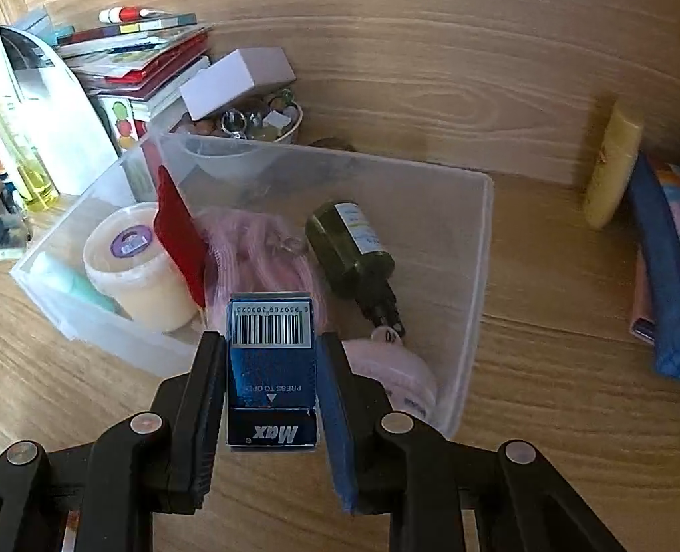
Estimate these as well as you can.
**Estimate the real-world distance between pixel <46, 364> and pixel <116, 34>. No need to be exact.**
The distance of pixel <46, 364> from pixel <116, 34> is about 29 cm.

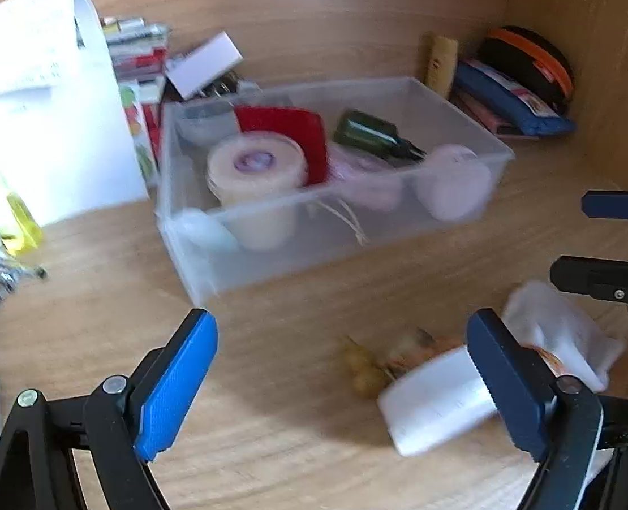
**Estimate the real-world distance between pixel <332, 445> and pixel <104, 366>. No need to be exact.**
The distance of pixel <332, 445> from pixel <104, 366> is about 16 cm.

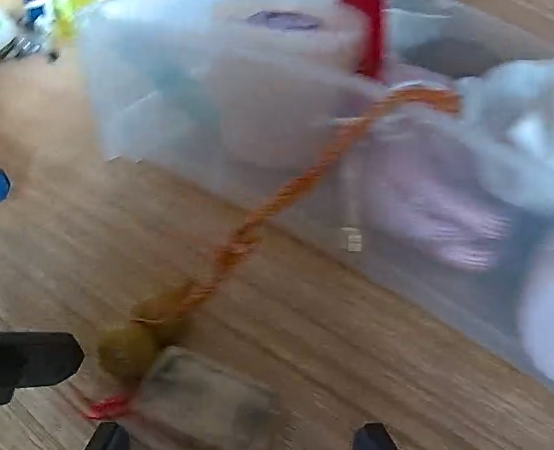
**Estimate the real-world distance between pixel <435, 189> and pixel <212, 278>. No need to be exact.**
The distance of pixel <435, 189> from pixel <212, 278> is about 8 cm.

